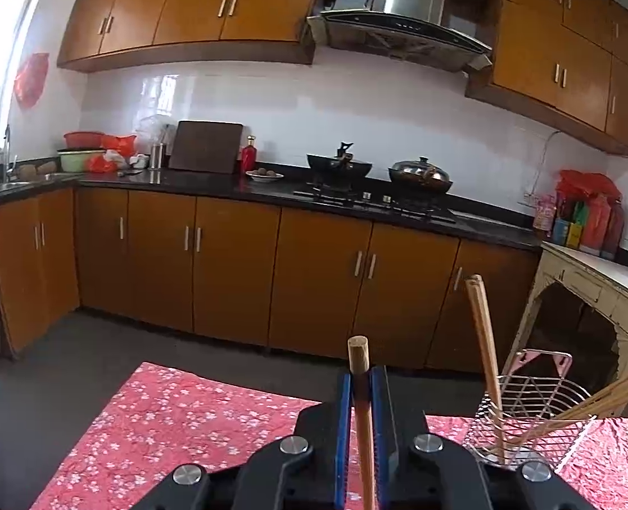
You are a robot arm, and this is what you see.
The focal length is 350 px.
- What's the camera's distance to the counter located at column 184, row 431? Use metres. Return JSON.
- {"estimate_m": 0.35}
- I need to know which is nearer the camera, point column 380, row 107 or point column 159, row 206. Return JSON.
- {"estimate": "point column 159, row 206"}
- What's the z-distance of the range hood located at column 403, row 9 from the camera? Use metres. Return JSON.
- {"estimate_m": 1.32}
- How far off is point column 506, row 41 from whoever took this picture? Use metres. Return JSON.
- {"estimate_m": 1.25}
- Please report the distance between the lens and point column 404, row 220. Use metres. Return JSON.
- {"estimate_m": 1.35}
- Estimate, in the real 3D scene, the distance from point column 159, row 206 to the counter located at column 184, row 431. Use metres. Return JSON.
- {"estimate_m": 1.27}
- Give the depth of point column 584, row 122 relative to the camera. Use metres. Return JSON.
- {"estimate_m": 1.29}
